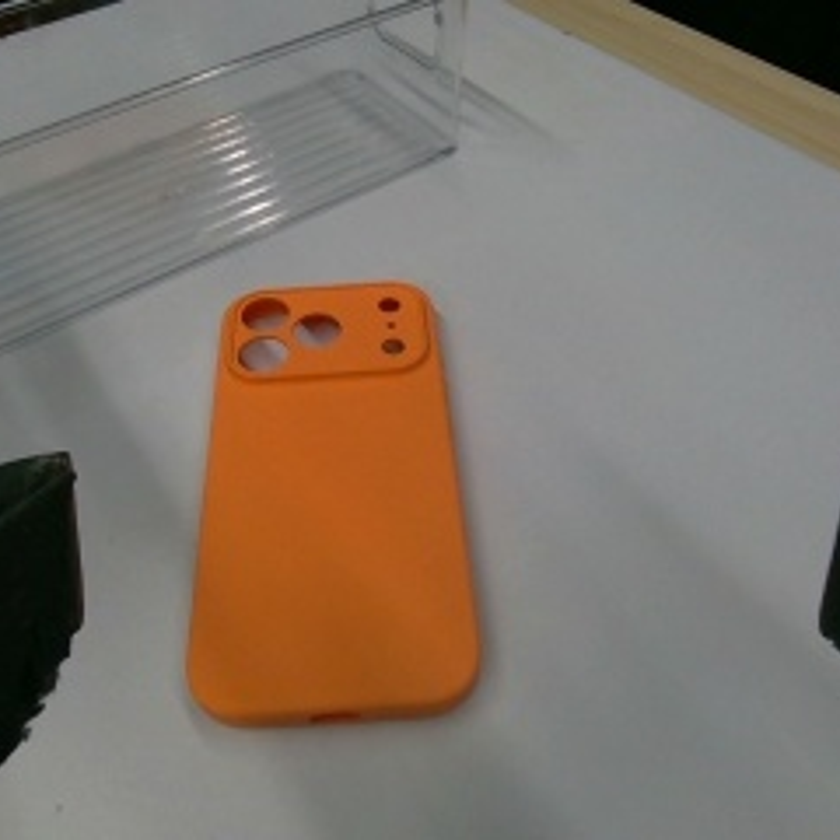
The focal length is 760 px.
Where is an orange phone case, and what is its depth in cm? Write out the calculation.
Pixel: (334, 614)
Edges: (204, 504), (460, 504)
Size in the image = 460 - 204 = 256 px
Real size ≈ 7.4 cm
Distance = focal length * real size / size in the image = 760 * 7.4 / 256 = 22.0 cm
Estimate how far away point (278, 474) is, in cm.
22.8
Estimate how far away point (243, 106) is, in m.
0.378
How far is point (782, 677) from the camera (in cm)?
19.4
